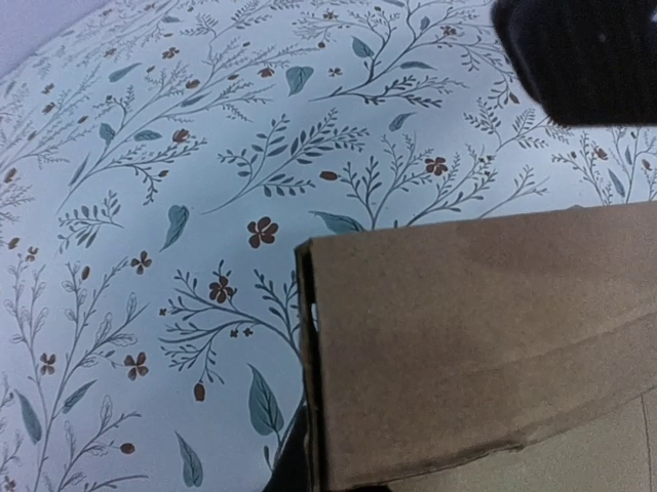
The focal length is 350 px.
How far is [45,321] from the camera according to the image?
15.4 centimetres

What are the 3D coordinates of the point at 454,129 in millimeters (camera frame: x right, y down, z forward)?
(82, -71, 204)

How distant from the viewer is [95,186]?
192 mm

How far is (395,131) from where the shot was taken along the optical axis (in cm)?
20.3

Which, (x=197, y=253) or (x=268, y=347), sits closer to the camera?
(x=268, y=347)

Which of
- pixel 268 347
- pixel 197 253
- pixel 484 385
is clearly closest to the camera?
pixel 484 385

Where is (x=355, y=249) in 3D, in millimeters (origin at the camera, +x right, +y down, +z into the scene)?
(6, 2, 70)

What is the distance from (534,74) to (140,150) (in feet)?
0.751

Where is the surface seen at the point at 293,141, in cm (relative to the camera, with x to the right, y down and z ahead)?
(-1.9, -5.9, 20.0)

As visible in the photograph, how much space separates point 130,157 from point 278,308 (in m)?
0.143

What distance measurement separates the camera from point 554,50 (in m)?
0.028

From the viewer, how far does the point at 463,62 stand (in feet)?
0.778

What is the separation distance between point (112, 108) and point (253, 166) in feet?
0.466

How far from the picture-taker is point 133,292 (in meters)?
0.162

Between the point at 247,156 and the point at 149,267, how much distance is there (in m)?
0.084

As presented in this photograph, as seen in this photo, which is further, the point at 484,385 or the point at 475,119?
the point at 475,119

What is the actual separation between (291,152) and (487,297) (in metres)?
0.157

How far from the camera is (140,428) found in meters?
0.133

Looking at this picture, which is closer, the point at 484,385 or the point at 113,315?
the point at 484,385

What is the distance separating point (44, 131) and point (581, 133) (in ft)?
1.416

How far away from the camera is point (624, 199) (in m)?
0.182

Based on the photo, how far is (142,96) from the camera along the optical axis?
0.745 ft

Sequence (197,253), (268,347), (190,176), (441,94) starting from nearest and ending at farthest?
(268,347)
(197,253)
(190,176)
(441,94)
